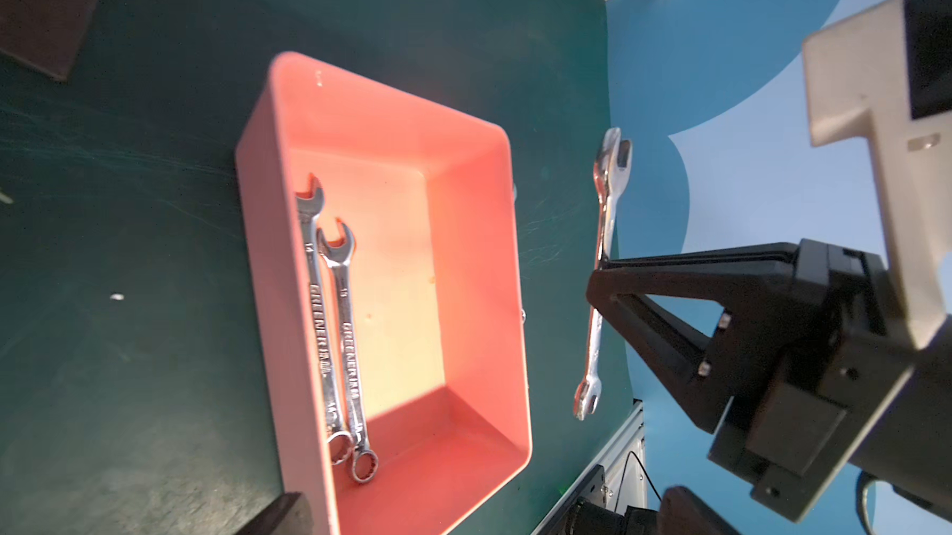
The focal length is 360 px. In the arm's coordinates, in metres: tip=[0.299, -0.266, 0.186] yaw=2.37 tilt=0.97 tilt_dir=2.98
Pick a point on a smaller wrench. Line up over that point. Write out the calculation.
Smaller wrench: at (310, 205)
Going straight down, the gripper lands at: (302, 395)
Gap right in the picture ≈ 0.024 m
Gap up in the picture ≈ 0.094 m
Picture right, in the arm's axes = (cos(yaw), sin(yaw)) = (cos(2.37), sin(2.37)) = (-0.717, 0.697)
Picture up, in the arm's axes = (-sin(yaw), cos(yaw)) = (-0.697, -0.717)
Move = gap right * picture right + gap up * picture up = 0.024 * (-0.717, 0.697) + 0.094 * (-0.697, -0.717) = (-0.083, -0.051) m
Goal = tip + move = (0.299, -0.266) + (-0.083, -0.051) = (0.216, -0.317) m
Length of the move = sqrt((-0.083)^2 + (-0.051)^2) = 0.097 m
Already lined up (within 0.02 m)? 0.097 >= 0.02, so no
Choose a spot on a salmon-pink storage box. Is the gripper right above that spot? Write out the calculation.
Salmon-pink storage box: at (410, 165)
Going straight down, the gripper lands at: (302, 395)
Gap right in the picture ≈ 0.101 m
Gap up in the picture ≈ 0.136 m
Picture right, in the arm's axes = (cos(yaw), sin(yaw)) = (cos(2.37), sin(2.37)) = (-0.717, 0.697)
Picture up, in the arm's axes = (-sin(yaw), cos(yaw)) = (-0.697, -0.717)
Move = gap right * picture right + gap up * picture up = 0.101 * (-0.717, 0.697) + 0.136 * (-0.697, -0.717) = (-0.167, -0.027) m
Goal = tip + move = (0.299, -0.266) + (-0.167, -0.027) = (0.132, -0.293) m
Length of the move = sqrt((-0.167)^2 + (-0.027)^2) = 0.169 m
Lined up (within 0.02 m)? 0.169 >= 0.02, so no
